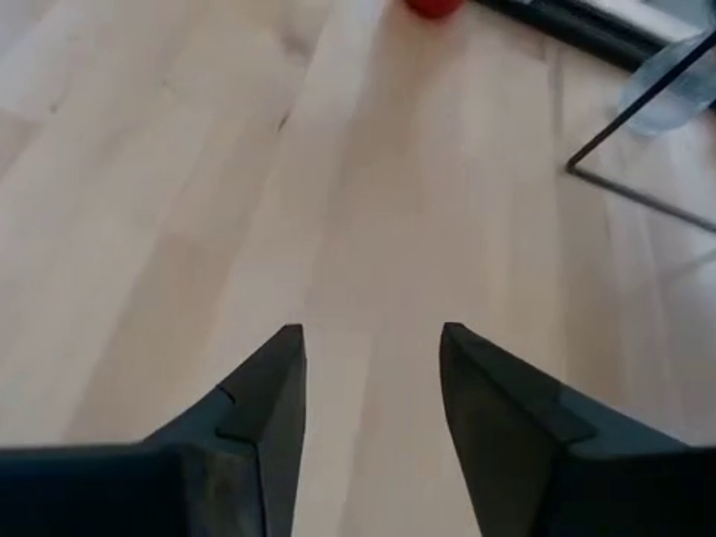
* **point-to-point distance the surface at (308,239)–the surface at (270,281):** 1.6 inches
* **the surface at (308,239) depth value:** 12.5 inches
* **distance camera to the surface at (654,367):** 14.7 inches
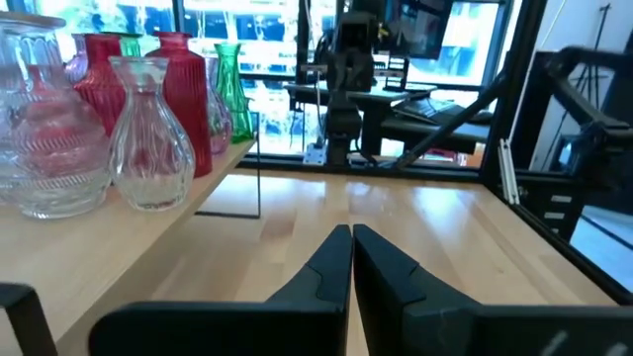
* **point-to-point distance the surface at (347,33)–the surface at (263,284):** 15.2 inches
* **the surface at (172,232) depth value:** 9.2 inches
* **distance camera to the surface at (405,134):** 42.0 inches
